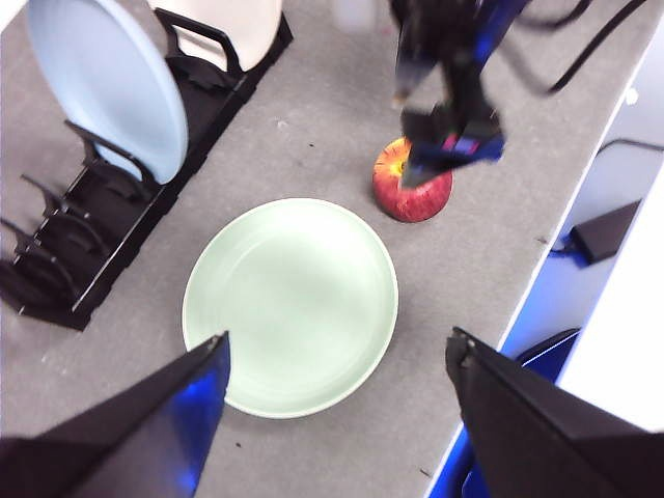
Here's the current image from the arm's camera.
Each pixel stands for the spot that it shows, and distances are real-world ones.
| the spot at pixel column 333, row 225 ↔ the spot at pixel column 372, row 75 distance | 18.2 centimetres |
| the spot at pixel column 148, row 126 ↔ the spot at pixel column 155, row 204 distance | 8.1 centimetres |
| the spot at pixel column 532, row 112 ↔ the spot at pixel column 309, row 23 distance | 27.6 centimetres |
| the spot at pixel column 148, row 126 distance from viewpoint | 46.0 centimetres |
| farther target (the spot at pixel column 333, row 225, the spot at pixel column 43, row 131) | the spot at pixel column 43, row 131 |
